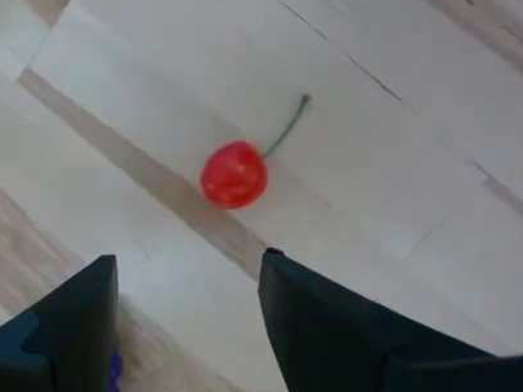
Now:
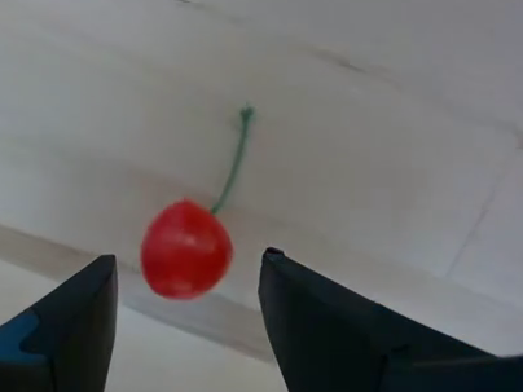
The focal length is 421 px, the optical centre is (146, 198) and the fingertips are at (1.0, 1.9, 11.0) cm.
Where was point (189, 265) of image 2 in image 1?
[238, 180]
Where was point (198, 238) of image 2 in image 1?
[247, 169]
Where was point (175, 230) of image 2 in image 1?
[231, 159]
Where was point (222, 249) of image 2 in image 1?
[260, 182]
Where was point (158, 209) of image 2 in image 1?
[223, 142]
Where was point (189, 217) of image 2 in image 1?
[244, 154]
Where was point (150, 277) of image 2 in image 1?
[206, 182]
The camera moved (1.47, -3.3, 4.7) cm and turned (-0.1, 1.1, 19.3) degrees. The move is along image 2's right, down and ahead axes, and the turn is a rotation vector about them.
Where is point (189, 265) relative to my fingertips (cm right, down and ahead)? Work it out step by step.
Match in image 1: (238, 180)
Lens distortion: small
With the camera's turn undone = (238, 180) rotated by (0.1, -1.1, -19.3) degrees = (219, 151)
Disparity in y = 151 - 265 = -114 px
Pixels from centre = 151 - 198 = -47 px
Depth = (focal length * move down - pixels from centre * move ahead) / disparity = (421 * (-3.3) - (-47) * 4.7) / (-114) = (-1389.3 - (-220.9)) / (-114) = -1168.4 / (-114) = 10.2 cm
Right of the camera = (x - centre x) * depth / focal length = (189 - 146) * 10.2 / 421 = 1.0 cm
Down from the camera = (y - centre y) * depth / focal length = (265 - 198) * 10.2 / 421 = 1.6 cm
Offset = (right, down, depth) - fingertips = (1.0, 1.6, 10.2) - (1.0, 1.9, 11.0) = (0.0, -0.3, -0.8) cm
Between the fingers? yes
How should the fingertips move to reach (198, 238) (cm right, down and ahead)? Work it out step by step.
Match in image 1: (247, 169)
Lens distortion: small
With the camera's turn undone = (247, 169) rotated by (0.1, -1.1, -19.3) degrees = (223, 138)
Disparity in y = 138 - 238 = -100 px
Pixels from centre = 138 - 198 = -60 px
Depth = (focal length * move down - pixels from centre * move ahead) / disparity = (421 * (-3.3) - (-60) * 4.7) / (-100) = (-1389.3 - (-282)) / (-100) = -1107.3 / (-100) = 11.1 cm
Right of the camera = (x - centre x) * depth / focal length = (198 - 146) * 11.1 / 421 = 1.4 cm
Down from the camera = (y - centre y) * depth / focal length = (238 - 198) * 11.1 / 421 = 1.1 cm
Offset = (right, down, depth) - fingertips = (1.4, 1.1, 11.1) - (1.0, 1.9, 11.0) = (0.4, -0.8, 0.1) cm
Between the fingers? yes
